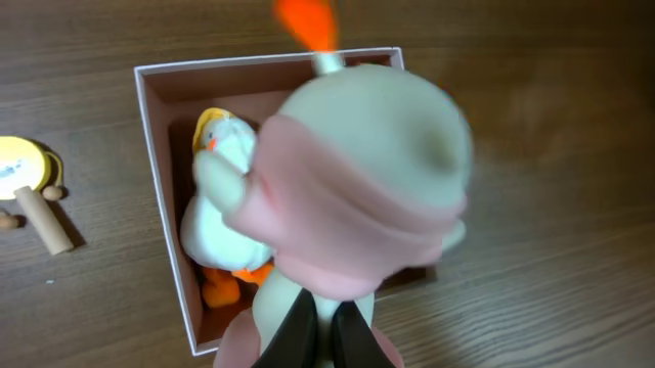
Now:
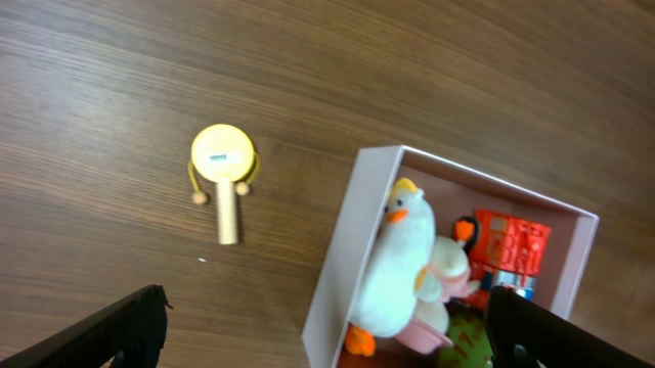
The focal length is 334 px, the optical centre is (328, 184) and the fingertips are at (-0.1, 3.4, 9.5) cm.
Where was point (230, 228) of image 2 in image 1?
[55, 237]
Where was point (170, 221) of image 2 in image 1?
out of view
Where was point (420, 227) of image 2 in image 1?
[228, 145]
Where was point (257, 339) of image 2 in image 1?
[156, 330]
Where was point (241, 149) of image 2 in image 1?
[25, 155]
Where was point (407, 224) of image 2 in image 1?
[218, 148]
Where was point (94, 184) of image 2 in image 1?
out of view
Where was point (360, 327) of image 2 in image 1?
[223, 272]
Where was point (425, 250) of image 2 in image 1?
[243, 161]
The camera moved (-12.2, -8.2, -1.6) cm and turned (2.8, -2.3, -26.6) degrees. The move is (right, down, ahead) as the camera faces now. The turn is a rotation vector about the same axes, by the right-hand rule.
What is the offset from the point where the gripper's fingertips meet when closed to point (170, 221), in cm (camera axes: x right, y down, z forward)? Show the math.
Same point in image 1: out of view, so can't triangulate
Depth by eye ≈ 28.8 cm
Right of the camera = (x − centre x) × depth ÷ focal length = (170 − 328) × 28.8 ÷ 334 = -13.6 cm
Down from the camera = (y − centre y) × depth ÷ focal length = (221 − 184) × 28.8 ÷ 334 = 3.2 cm
From the fingertips = (right, down, depth) − fingertips = (-13.6, 3.2, 28.8) − (-0.1, 3.4, 9.5) = (-13.5, -0.2, 19.3) cm
Would closing now pinch that exact spot? no
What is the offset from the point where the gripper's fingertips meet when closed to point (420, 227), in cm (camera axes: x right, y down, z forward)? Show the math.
Same point in image 1: (228, 145)
Lens distortion: small
With the camera's turn undone = (228, 145) rotated by (-2.8, 2.3, 26.6) degrees = (266, 124)
Parallax in x = 266 − 420 = -154 px
Pixels from centre = 266 − 328 = -62 px
Depth = (focal length × move right − pixels from centre × move ahead) ÷ parallax = (334 × (-12.2) − (-62) × (-1.6)) ÷ (-154) = (-4074.8 − 99.2) ÷ (-154) = -4174 ÷ (-154) = 27.1 cm
Right of the camera = (x − centre x) × depth ÷ focal length = (420 − 328) × 27.1 ÷ 334 = 7.5 cm
Down from the camera = (y − centre y) × depth ÷ focal length = (227 − 184) × 27.1 ÷ 334 = 3.5 cm
From the fingertips = (right, down, depth) − fingertips = (7.5, 3.5, 27.1) − (-0.1, 3.4, 9.5) = (7.6, 0.1, 17.6) cm
Would closing now pinch that exact spot? no
